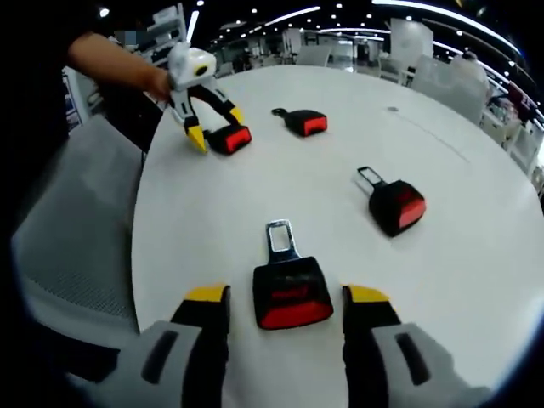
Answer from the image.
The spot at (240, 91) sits 60.6 centimeters from the camera.
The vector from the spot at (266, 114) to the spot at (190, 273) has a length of 35.3 centimeters.
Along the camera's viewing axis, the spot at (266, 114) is 36.3 centimeters out.
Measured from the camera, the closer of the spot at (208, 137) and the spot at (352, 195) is the spot at (352, 195).
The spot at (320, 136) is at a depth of 26.8 centimeters.
